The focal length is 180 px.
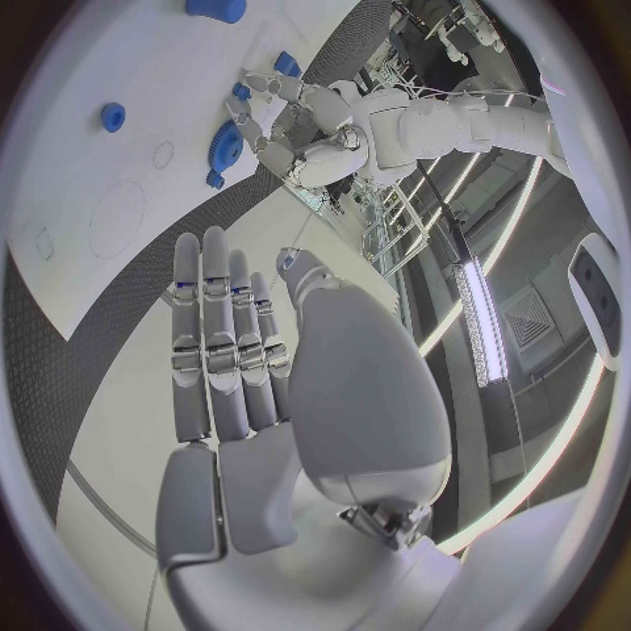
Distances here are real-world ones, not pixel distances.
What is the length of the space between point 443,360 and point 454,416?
1.670ft

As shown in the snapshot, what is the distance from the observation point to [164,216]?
157 mm

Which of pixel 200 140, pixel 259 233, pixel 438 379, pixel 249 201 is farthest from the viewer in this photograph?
pixel 438 379

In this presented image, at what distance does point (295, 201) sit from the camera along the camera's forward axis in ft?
3.464

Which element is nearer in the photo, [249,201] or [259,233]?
[249,201]

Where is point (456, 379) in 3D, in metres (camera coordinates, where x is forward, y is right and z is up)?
(1.451, 1.552, -0.545)

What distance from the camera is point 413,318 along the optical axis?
213.1 cm

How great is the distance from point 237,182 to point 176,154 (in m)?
0.200

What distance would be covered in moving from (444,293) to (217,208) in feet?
8.202

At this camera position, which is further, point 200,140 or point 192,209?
point 192,209

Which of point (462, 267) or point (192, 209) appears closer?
point (192, 209)

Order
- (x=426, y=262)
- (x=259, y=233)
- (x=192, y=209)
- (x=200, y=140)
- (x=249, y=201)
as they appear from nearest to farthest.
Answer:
(x=200, y=140) → (x=192, y=209) → (x=249, y=201) → (x=259, y=233) → (x=426, y=262)

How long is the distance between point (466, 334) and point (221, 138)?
226.4 cm

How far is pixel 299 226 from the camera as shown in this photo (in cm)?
104.3

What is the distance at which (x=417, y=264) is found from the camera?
241.0 cm

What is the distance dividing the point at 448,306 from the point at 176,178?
249.4 cm

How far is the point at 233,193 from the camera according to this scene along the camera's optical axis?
31.4cm

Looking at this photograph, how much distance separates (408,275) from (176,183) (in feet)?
9.559

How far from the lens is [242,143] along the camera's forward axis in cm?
19.8

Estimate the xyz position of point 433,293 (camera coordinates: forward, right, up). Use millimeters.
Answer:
(2048, 1660, 225)

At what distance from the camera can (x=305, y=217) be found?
1071 millimetres

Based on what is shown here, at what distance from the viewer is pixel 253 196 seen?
0.439 m

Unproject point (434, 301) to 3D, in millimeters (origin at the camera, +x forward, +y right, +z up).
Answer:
(2005, 1645, 137)
